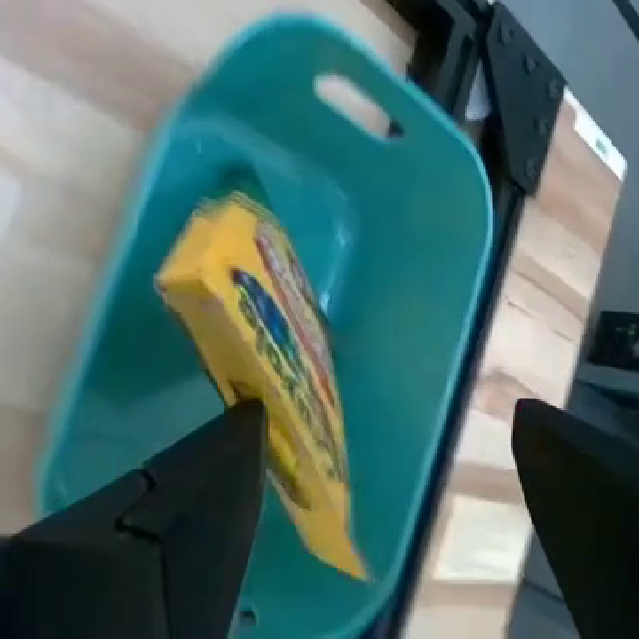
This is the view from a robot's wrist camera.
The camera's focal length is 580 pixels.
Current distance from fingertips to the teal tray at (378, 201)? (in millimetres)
Looks like 111 millimetres.
